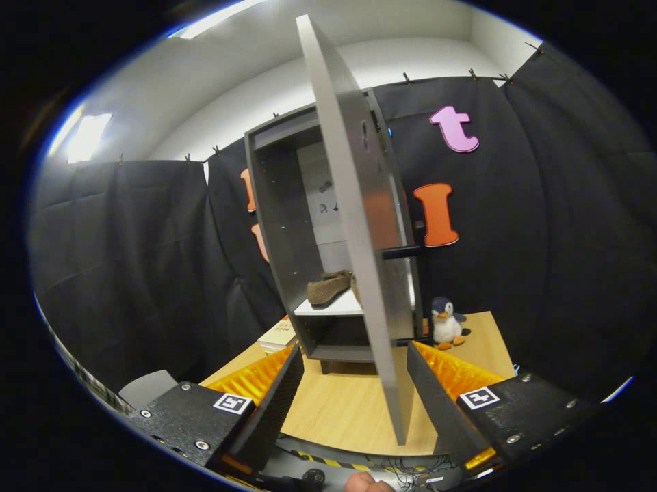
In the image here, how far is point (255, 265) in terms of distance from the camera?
3.987 feet

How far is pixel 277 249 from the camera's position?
608mm

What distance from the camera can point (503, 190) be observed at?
675 millimetres

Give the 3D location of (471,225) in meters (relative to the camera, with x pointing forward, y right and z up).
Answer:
(0.765, 0.570, 0.103)

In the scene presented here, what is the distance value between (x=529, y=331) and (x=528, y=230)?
584 millimetres

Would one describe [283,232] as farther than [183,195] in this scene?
No

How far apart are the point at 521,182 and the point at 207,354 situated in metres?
1.845

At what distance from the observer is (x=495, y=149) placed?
646mm

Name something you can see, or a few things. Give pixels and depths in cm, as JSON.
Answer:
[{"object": "book", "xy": [279, 335], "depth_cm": 82.8}, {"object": "grey shoe cabinet", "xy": [290, 226], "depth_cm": 68.6}, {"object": "plush penguin", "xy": [446, 322], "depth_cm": 64.9}, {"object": "white shelf", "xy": [336, 308], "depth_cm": 57.2}, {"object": "wooden table", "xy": [344, 409], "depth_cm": 46.2}]

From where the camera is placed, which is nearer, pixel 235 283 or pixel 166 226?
pixel 166 226

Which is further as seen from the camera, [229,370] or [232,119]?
[232,119]

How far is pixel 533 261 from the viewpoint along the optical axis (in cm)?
65.2

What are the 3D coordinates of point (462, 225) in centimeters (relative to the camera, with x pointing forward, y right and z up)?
(78.4, 53.3, 9.9)

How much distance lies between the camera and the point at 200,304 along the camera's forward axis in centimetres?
107.8

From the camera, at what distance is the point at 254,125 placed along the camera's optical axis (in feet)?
3.699

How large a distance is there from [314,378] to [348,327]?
0.814 ft

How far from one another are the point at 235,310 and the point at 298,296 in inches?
30.05

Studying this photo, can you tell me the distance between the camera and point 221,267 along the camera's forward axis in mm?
1234
